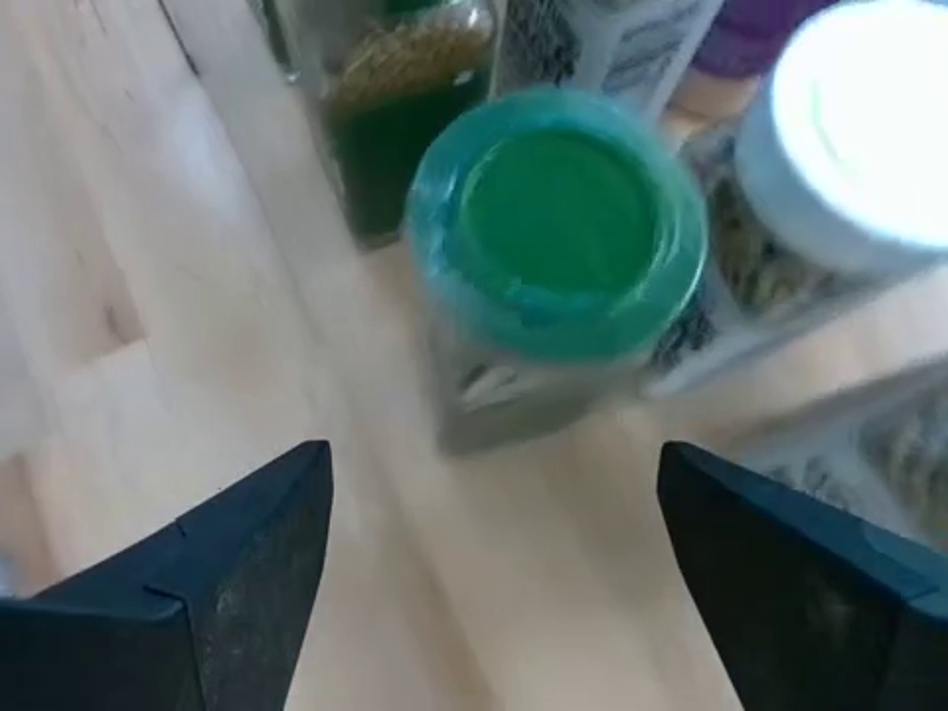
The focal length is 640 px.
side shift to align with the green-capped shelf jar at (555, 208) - right: 0.3 inches
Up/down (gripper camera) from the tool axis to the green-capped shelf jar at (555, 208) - up
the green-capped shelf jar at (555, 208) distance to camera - 3.7 inches
